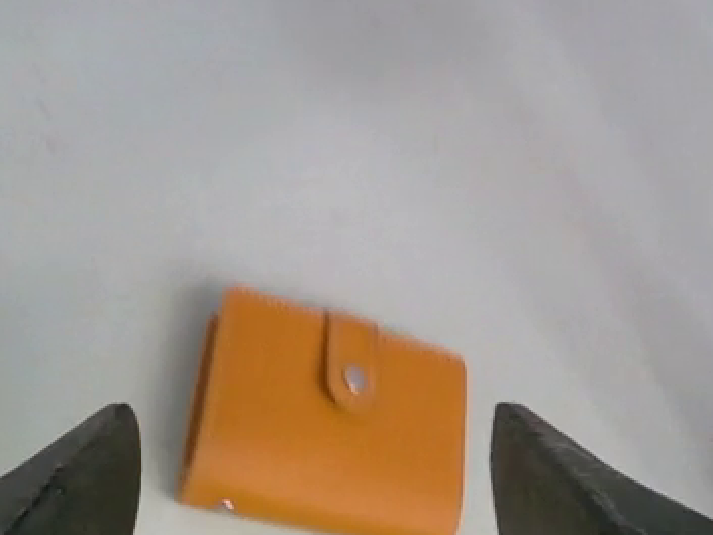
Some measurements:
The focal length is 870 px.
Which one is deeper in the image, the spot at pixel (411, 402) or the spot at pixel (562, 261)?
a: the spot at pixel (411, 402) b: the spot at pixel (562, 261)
b
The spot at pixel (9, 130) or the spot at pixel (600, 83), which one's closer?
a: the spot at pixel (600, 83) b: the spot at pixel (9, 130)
b
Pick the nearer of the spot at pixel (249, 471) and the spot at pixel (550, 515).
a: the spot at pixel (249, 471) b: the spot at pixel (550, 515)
b
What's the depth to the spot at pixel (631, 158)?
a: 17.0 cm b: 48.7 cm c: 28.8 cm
b
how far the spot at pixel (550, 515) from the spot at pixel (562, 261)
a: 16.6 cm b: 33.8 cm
b
